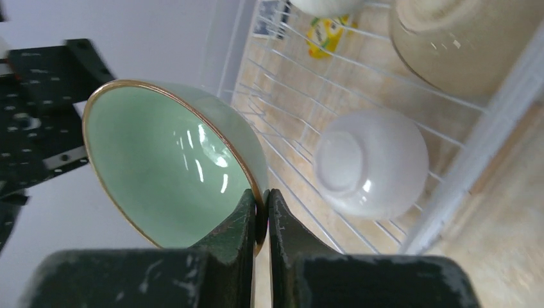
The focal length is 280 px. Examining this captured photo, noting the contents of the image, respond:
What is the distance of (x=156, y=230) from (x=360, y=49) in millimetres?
289

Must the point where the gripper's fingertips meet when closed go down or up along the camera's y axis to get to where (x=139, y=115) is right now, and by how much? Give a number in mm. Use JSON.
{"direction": "up", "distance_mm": 44}

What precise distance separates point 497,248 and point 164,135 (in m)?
0.257

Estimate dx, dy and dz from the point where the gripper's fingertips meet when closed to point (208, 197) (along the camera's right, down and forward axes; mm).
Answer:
(-39, 8, 38)

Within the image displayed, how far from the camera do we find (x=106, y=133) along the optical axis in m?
0.165

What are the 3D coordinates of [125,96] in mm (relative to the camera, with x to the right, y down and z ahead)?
(-79, -32, 148)

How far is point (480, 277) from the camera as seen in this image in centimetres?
21.7

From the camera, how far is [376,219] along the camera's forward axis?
0.792ft

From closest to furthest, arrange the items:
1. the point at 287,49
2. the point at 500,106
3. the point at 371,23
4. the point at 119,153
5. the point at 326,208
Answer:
the point at 119,153
the point at 500,106
the point at 371,23
the point at 326,208
the point at 287,49

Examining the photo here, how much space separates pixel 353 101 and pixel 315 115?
0.065m

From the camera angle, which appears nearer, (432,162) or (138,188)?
(138,188)

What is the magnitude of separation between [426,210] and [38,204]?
710mm

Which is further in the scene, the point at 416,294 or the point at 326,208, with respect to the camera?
the point at 326,208

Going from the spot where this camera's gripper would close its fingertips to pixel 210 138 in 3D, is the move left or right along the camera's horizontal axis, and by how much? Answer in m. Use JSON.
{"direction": "left", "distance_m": 0.035}

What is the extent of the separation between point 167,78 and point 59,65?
1.214 ft

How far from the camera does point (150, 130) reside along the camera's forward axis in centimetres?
17.5

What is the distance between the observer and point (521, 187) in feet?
0.653

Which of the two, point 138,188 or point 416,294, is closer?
point 416,294

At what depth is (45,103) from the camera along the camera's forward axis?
216 millimetres

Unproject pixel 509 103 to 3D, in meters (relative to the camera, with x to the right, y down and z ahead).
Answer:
(0.170, -0.038, 0.197)

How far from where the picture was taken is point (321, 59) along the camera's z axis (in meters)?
0.381

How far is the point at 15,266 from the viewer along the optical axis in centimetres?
60.2

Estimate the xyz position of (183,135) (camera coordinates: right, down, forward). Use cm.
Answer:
(-5.8, -1.3, 17.9)

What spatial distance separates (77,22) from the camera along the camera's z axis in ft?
1.558

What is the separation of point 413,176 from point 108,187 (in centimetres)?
22.2

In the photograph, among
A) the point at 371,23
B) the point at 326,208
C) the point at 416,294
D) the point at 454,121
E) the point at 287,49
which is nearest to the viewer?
the point at 416,294

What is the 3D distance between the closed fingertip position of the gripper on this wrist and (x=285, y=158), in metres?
0.293
